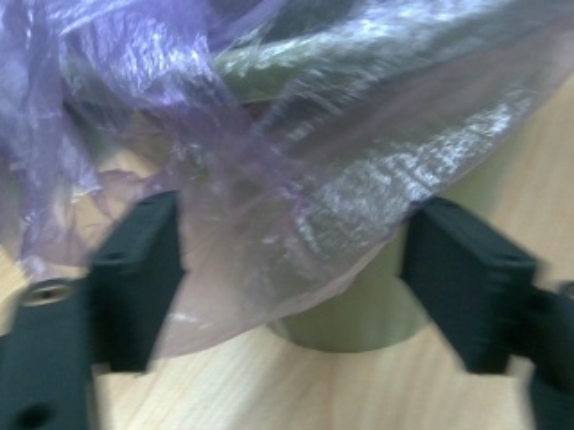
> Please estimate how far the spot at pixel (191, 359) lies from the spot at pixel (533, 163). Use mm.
The 3D distance between the spot at pixel (191, 359) and the spot at pixel (533, 163) comes to 300 millimetres.
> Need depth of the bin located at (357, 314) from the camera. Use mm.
Relative to the camera, the bin located at (357, 314) sits at a depth of 204 millimetres.
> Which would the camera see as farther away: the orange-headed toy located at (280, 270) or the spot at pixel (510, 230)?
I can't see the orange-headed toy here.
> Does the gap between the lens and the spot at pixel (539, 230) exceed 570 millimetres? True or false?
False
